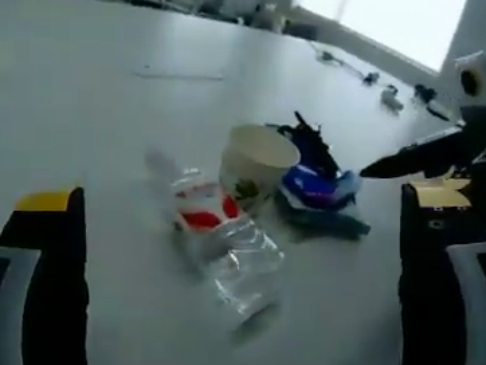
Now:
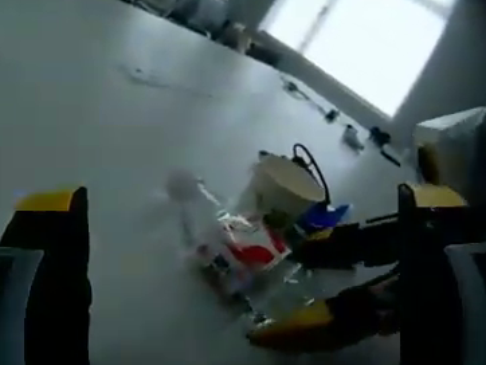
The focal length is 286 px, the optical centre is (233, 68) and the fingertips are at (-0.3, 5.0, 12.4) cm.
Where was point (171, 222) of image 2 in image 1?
[153, 199]
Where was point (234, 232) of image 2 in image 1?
[188, 201]
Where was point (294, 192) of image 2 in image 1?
[258, 160]
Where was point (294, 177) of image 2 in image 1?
[266, 146]
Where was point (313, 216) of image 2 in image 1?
[314, 185]
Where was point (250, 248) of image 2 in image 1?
[201, 216]
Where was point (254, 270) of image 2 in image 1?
[210, 237]
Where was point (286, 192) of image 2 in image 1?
[251, 161]
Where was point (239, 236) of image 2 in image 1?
[192, 205]
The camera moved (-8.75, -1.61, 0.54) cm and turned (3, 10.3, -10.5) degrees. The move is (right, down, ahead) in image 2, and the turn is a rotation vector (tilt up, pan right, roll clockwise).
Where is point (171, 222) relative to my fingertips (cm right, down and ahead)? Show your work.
In image 1: (153, 199)
Lens distortion: significant, but it mostly cancels in the depth
Corrected for the turn = (153, 199) rotated by (-3, -10.3, 10.5) degrees = (64, 205)
Disparity in x = 64 - 171 = -107 px
Pixels from centre = 64 - 233 = -169 px
Depth = (focal length · move right - pixels from centre · move ahead) / disparity = (286 · (-8.75) - (-169) · 0.54) / (-107) = (-2502.5 - (-91.26)) / (-107) = -2411.24 / (-107) = 22.5 cm
Right of the camera ≈ -5.6 cm
Down from the camera ≈ 13.7 cm
From the fingertips = (right, down, depth) - fingertips = (-5.6, 13.7, 22.5) - (-0.3, 5.0, 12.4) = (-5.3, 8.7, 10.1) cm
Is that point where the fingertips would close? no
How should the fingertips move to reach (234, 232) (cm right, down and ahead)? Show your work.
In image 1: (188, 201)
Lens distortion: significant, but it mostly cancels in the depth
Corrected for the turn = (188, 201) rotated by (-3, -10.3, 10.5) degrees = (104, 211)
Disparity in x = 104 - 234 = -130 px
Pixels from centre = 104 - 233 = -129 px
Depth = (focal length · move right - pixels from centre · move ahead) / disparity = (286 · (-8.75) - (-129) · 0.54) / (-130) = (-2502.5 - (-69.66)) / (-130) = -2432.84 / (-130) = 18.7 cm
Right of the camera ≈ 0.1 cm
Down from the camera ≈ 12.2 cm
From the fingertips = (right, down, depth) - fingertips = (0.1, 12.2, 18.7) - (-0.3, 5.0, 12.4) = (0.4, 7.2, 6.3) cm
Is that point where the fingertips would close? no
